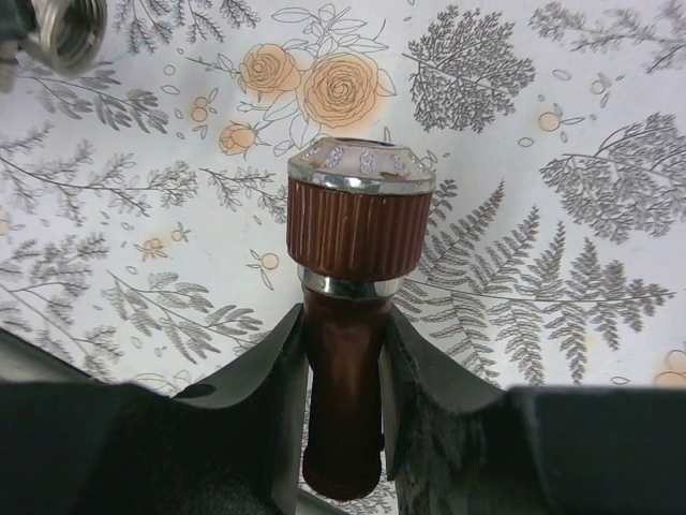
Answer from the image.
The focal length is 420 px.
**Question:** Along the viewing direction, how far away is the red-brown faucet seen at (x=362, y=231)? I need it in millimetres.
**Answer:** around 97 mm

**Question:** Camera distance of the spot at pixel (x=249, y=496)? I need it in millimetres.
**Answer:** around 65 mm

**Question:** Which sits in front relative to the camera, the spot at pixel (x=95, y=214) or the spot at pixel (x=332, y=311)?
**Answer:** the spot at pixel (x=332, y=311)

